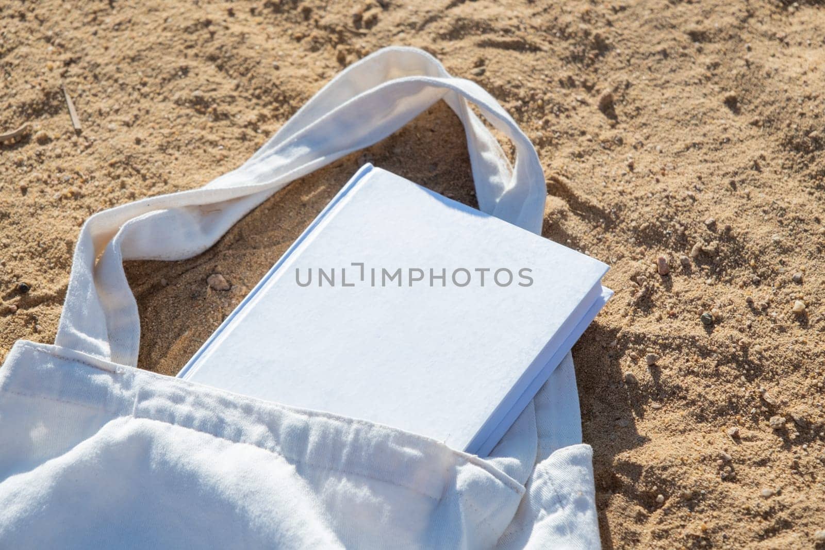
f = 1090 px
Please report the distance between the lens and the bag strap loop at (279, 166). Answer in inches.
Depth: 22.0 in.
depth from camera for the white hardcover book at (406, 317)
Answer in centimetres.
Depth: 49.7 cm.
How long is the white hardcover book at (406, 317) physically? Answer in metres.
Looks like 0.196 m.
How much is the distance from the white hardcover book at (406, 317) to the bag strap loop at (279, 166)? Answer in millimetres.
It's about 118 mm.
